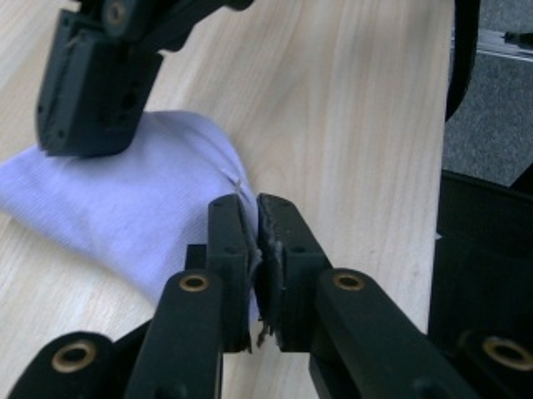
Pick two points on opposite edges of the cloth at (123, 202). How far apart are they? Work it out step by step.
Real size ~ 6.4 cm
Edges: (62, 244), (223, 135)
Size in pixels = sqrt((223 - 62)**2 + (244 - 135)**2) = 194 px
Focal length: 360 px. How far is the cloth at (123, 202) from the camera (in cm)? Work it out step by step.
Distance = focal length * real size / size in pixels = 360 * 6.4 / 194 = 11.9 cm
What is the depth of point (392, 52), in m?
0.17
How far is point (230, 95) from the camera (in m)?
0.16
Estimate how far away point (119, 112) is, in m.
0.10
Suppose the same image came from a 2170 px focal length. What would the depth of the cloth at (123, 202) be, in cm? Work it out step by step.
Distance = focal length * real size / size in pixels = 2170 * 6.4 / 194 = 71.6 cm
